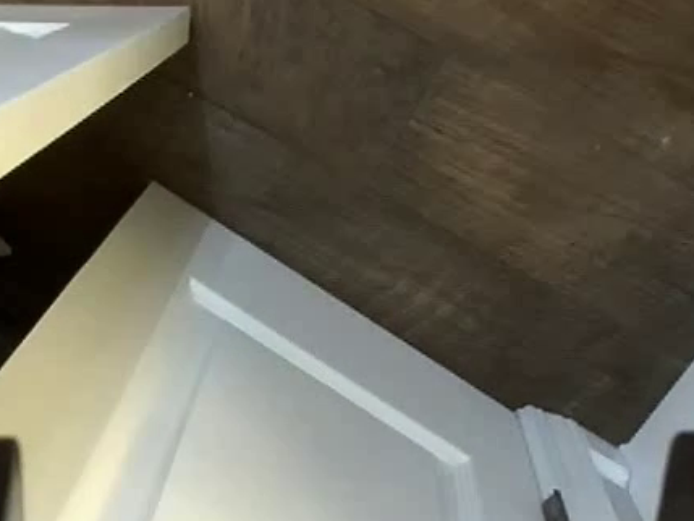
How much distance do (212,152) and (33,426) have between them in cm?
63.6

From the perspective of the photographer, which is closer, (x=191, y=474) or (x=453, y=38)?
(x=191, y=474)

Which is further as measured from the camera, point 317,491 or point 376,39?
point 376,39

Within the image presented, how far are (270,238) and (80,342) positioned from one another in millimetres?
497

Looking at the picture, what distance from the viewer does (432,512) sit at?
1009 millimetres

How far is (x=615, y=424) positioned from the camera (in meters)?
1.406

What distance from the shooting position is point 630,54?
129.3 cm

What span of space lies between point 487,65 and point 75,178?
0.455 meters

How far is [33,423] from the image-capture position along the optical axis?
2.385 ft

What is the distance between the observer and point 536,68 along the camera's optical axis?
1.297 meters

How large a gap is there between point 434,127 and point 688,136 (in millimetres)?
253

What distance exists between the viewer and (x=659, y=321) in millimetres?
1373

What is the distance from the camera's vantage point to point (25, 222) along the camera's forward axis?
1.319 metres

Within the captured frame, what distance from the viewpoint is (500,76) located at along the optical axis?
1.298 metres

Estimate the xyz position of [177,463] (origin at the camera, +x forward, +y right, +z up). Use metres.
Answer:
(0.799, -0.115, -0.139)

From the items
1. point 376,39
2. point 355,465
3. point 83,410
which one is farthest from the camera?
point 376,39

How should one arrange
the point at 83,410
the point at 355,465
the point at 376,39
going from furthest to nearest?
the point at 376,39 → the point at 355,465 → the point at 83,410

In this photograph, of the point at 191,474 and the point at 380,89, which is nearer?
the point at 191,474

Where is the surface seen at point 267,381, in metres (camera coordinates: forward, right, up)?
(1.049, -0.070, -0.106)

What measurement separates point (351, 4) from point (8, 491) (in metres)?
1.179

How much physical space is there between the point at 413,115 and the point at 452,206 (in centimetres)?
10.7

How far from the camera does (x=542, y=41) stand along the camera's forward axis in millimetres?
1290

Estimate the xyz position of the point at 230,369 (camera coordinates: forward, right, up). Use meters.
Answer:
(1.018, -0.100, -0.094)
